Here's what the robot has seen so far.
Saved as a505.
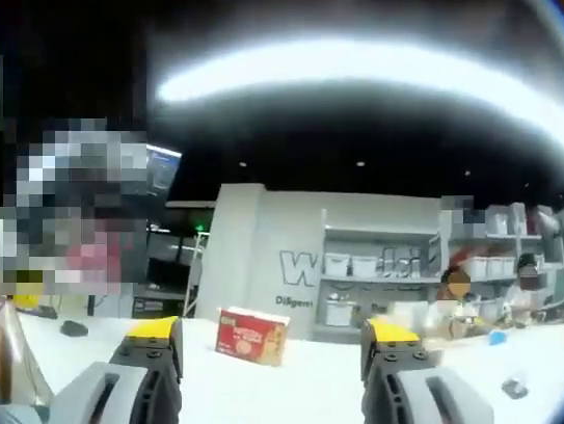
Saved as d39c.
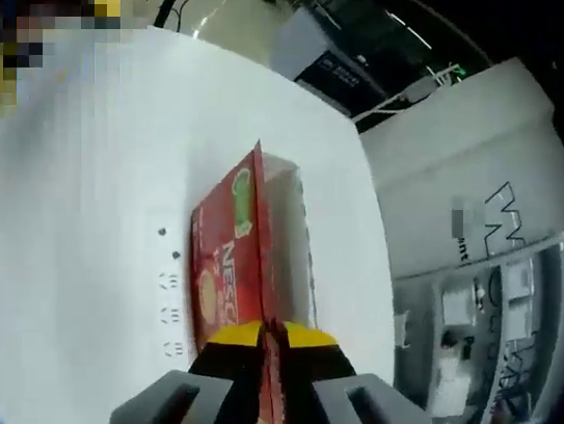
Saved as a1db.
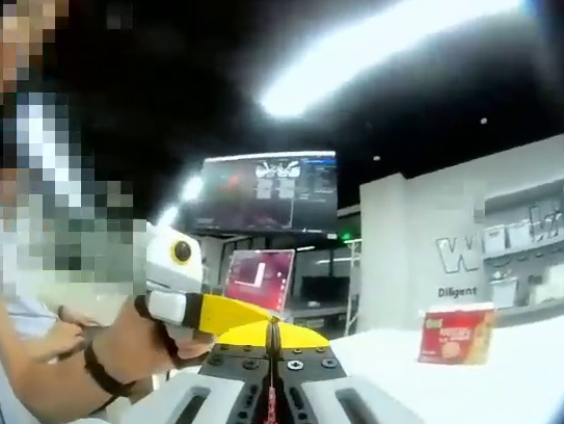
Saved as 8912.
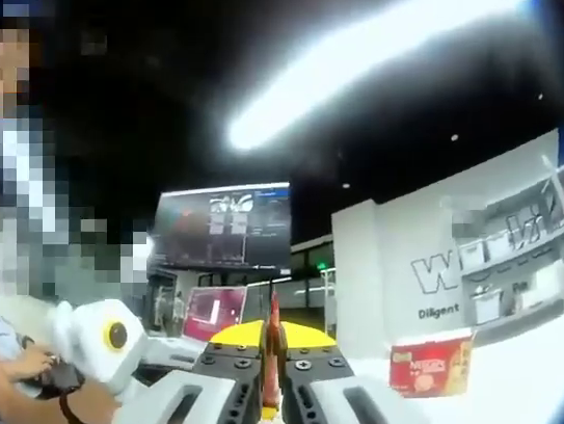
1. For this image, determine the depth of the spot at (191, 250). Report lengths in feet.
2.6
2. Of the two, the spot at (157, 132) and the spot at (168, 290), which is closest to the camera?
spot at (157, 132)
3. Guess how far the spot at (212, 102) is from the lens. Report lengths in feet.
5.9
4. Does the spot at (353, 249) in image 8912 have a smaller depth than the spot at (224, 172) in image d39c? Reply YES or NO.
NO
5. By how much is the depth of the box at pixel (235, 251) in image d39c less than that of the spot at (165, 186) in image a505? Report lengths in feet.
2.2
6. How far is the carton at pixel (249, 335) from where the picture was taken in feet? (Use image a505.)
2.2
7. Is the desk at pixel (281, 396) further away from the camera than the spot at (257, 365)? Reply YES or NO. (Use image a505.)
NO
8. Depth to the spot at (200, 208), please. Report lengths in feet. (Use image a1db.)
3.0
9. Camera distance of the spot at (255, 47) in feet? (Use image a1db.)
4.9
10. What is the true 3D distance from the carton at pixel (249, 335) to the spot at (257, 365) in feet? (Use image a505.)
0.4
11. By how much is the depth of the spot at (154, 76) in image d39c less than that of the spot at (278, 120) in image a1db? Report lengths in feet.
6.6
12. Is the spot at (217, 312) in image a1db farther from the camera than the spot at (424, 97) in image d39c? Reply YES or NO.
NO
